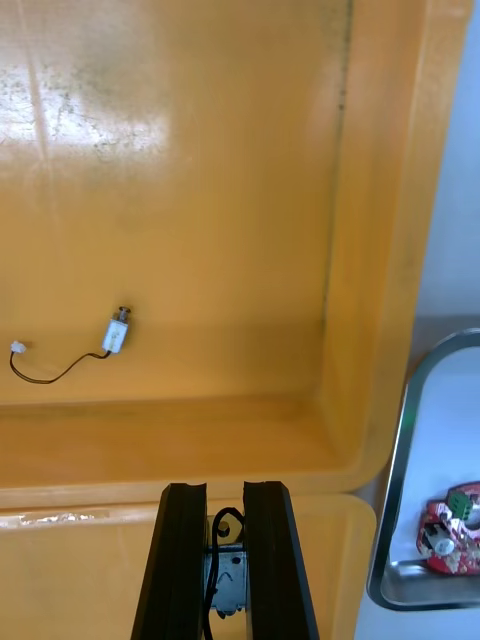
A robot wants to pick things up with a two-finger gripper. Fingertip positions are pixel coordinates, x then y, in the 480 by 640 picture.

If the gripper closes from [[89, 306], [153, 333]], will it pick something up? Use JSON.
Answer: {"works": true}

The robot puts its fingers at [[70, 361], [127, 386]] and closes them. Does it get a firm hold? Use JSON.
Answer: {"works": false, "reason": "misses"}

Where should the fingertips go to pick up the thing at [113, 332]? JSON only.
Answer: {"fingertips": [[92, 317], [145, 336]]}

